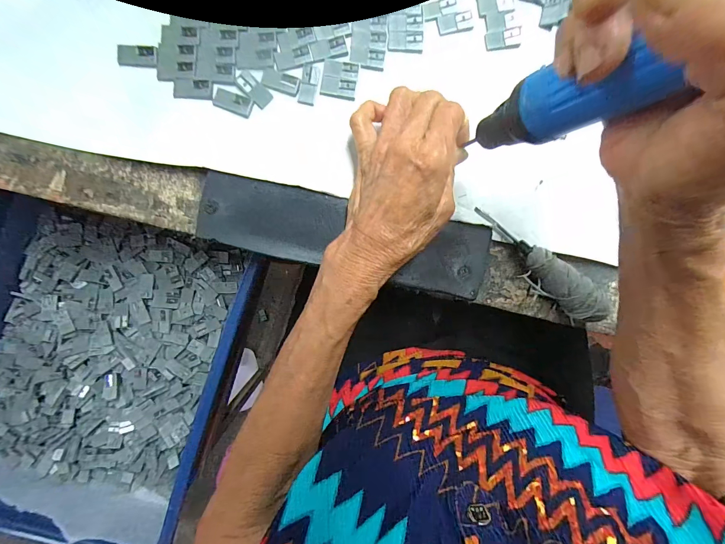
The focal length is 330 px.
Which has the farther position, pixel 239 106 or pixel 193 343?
pixel 193 343

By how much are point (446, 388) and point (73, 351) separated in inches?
16.46

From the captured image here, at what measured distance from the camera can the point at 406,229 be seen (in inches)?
7.80

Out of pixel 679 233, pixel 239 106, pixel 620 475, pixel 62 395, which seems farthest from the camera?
pixel 62 395

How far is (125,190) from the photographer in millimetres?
243

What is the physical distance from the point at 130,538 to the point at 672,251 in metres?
0.554

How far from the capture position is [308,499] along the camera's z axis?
7.53 inches

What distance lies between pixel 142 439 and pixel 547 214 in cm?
49.1

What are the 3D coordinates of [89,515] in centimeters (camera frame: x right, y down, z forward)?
(-32.0, 28.6, 38.8)

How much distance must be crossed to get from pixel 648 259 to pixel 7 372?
1.994 ft

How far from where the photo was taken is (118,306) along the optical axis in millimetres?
381

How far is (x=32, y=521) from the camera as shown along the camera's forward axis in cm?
35.4

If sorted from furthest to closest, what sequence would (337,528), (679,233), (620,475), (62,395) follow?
(62,395), (620,475), (337,528), (679,233)

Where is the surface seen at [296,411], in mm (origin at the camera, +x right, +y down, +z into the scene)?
(-43, 91, 215)

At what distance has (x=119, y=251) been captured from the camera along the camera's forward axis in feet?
1.280

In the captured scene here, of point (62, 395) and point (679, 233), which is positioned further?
point (62, 395)

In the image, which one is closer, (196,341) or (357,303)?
(357,303)

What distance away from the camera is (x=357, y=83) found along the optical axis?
0.255 meters

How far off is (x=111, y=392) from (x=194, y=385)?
9.1 cm

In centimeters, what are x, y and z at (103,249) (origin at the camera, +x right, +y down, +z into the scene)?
(-30.2, -2.7, 38.6)

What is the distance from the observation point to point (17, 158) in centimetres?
23.6

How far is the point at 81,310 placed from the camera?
14.94 inches

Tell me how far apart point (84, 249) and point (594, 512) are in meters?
0.517
